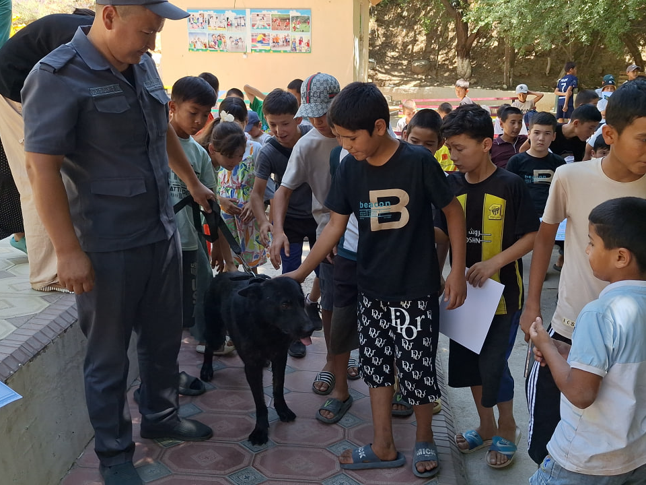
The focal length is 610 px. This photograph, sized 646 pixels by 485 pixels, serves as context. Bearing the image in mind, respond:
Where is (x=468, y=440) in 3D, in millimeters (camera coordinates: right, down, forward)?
(795, 1082, 3310)

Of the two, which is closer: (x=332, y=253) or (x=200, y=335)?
(x=332, y=253)

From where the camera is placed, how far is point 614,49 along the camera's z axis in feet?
67.0

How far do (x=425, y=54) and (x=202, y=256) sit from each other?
79.1 ft

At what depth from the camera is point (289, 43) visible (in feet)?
39.8

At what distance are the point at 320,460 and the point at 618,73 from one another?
24783 mm

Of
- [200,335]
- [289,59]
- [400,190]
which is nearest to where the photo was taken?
[400,190]

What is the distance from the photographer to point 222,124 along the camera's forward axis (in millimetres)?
4203

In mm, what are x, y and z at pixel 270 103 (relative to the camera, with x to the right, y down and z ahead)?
(-344, -907, 3971)

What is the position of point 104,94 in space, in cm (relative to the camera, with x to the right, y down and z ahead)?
(-86, -58, 241)

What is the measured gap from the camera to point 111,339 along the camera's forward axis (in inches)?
104

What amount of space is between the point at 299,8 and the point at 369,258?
1028 centimetres

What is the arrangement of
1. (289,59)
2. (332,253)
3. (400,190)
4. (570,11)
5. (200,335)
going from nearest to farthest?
1. (400,190)
2. (332,253)
3. (200,335)
4. (289,59)
5. (570,11)

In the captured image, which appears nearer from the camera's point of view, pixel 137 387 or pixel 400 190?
pixel 400 190

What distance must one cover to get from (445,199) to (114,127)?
4.67ft

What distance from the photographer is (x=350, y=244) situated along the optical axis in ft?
10.7

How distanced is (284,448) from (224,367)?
44.2 inches

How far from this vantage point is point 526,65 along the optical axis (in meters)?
25.2

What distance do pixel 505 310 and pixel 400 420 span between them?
3.23 feet

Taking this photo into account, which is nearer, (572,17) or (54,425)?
(54,425)

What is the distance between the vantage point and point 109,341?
2.63m

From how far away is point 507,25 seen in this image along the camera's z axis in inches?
812

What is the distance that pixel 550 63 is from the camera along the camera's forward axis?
80.6ft
